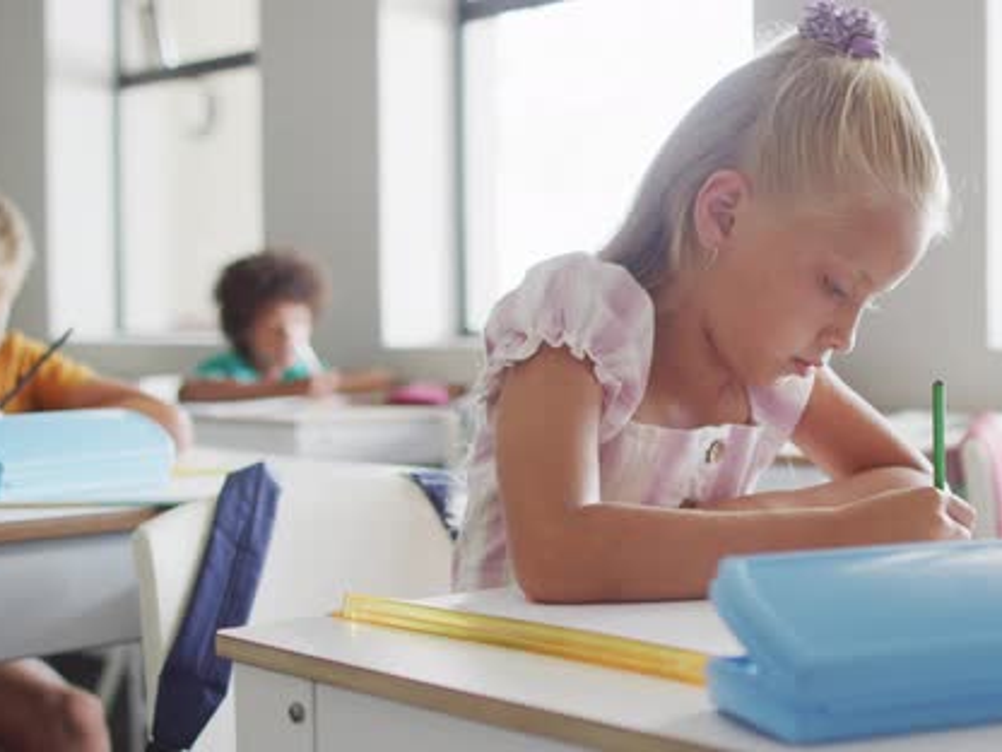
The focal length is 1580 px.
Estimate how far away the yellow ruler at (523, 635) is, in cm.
97.5
